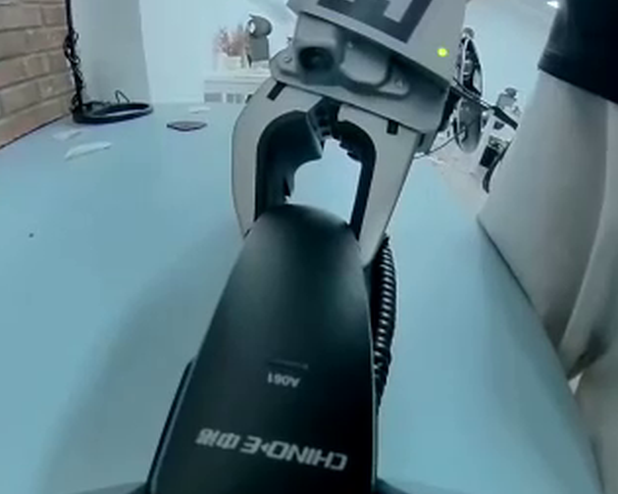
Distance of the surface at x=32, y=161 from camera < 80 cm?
Yes
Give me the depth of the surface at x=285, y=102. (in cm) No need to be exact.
19 cm
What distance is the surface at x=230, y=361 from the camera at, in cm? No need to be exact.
9 cm
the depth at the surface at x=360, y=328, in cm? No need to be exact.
12 cm
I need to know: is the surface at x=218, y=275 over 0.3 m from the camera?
No
